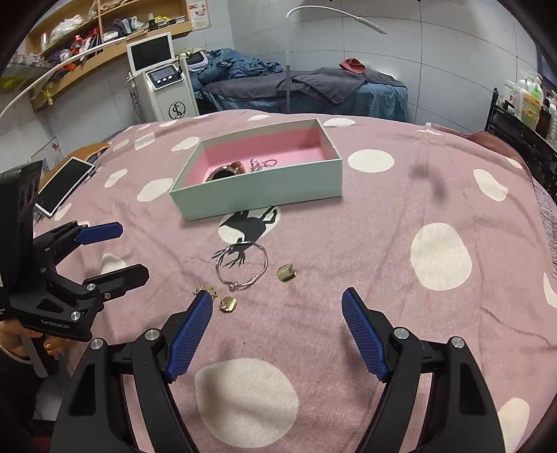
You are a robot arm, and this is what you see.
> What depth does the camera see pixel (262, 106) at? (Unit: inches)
41.2 in
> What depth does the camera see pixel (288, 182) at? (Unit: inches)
8.7 in
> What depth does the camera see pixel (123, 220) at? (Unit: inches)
10.6 in
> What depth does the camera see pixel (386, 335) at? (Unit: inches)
2.8 in
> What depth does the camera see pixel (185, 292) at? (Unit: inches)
7.0 in
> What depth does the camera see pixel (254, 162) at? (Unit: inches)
12.8 in
